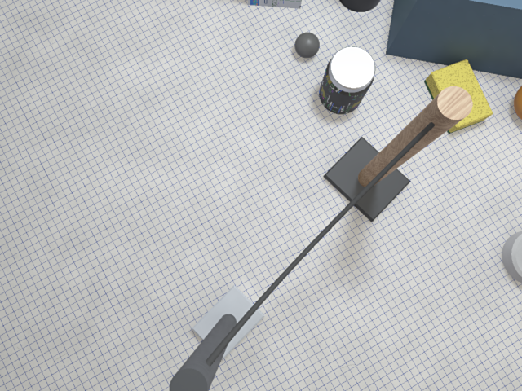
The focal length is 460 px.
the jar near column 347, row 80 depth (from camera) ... 0.634 meters
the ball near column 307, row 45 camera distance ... 0.712 meters
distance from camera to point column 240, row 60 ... 0.747 meters
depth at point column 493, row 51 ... 0.683 meters
